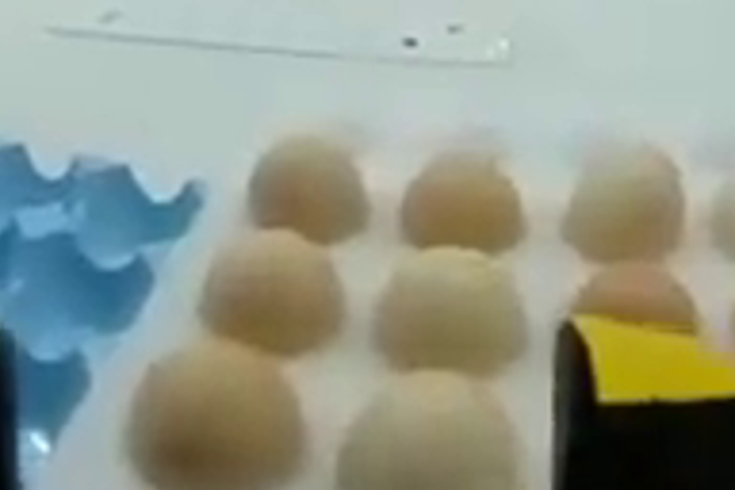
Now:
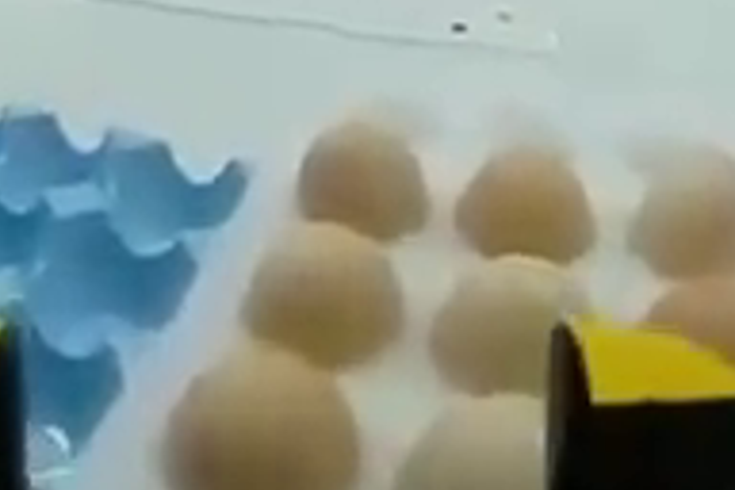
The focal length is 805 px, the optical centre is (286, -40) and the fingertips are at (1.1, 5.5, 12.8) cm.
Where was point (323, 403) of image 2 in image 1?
[270, 390]
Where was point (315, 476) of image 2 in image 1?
[264, 455]
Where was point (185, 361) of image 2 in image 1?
[147, 359]
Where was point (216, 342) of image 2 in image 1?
[174, 341]
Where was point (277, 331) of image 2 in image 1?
[230, 327]
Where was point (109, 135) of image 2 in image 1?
[75, 162]
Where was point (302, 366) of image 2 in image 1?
[252, 357]
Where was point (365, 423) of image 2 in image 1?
[309, 405]
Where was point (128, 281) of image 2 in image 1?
[94, 293]
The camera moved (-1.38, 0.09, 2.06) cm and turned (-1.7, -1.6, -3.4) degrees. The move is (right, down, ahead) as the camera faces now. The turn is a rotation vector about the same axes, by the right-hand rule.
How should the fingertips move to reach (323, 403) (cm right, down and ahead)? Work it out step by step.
Match in image 1: (270, 390)
Lens distortion: too large to triangulate
Depth by eye: about 15.0 cm
Right of the camera: about 0.8 cm
Down from the camera: about 9.3 cm
Offset = (right, down, depth) - fingertips = (0.8, 9.3, 15.0) - (1.1, 5.5, 12.8) = (-0.3, 3.8, 2.2) cm
Is that point where the fingertips would close? no
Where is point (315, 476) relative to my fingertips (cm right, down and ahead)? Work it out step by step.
Match in image 1: (264, 455)
Lens distortion: too large to triangulate
Depth by eye: about 13.9 cm
Right of the camera: about 0.6 cm
Down from the camera: about 10.5 cm
Offset = (right, down, depth) - fingertips = (0.6, 10.5, 13.9) - (1.1, 5.5, 12.8) = (-0.5, 5.0, 1.1) cm
Is that point where the fingertips would close? no
